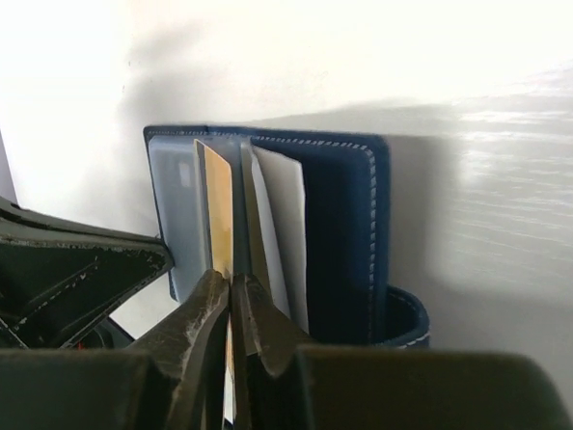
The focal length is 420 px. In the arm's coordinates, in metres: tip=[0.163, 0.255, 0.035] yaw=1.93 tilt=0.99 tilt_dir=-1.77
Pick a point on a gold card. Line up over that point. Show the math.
Gold card: at (218, 202)
Spot straight below the gripper: (293, 256)
Gap right in the image ≈ -0.013 m
Gap up in the image ≈ 0.025 m
Image right, in the arm's axes = (cos(yaw), sin(yaw)) = (cos(1.93), sin(1.93)) = (-0.352, 0.936)
Image up, in the arm's axes = (-sin(yaw), cos(yaw)) = (-0.936, -0.352)
Move = gap right * image right + gap up * image up = -0.013 * (-0.352, 0.936) + 0.025 * (-0.936, -0.352) = (-0.019, -0.021) m
Goal = tip + move = (0.163, 0.255) + (-0.019, -0.021) = (0.144, 0.234) m
Length of the move = sqrt((-0.019)^2 + (-0.021)^2) = 0.028 m
Lined up before the move (within 0.02 m)? 0.028 >= 0.02, so no
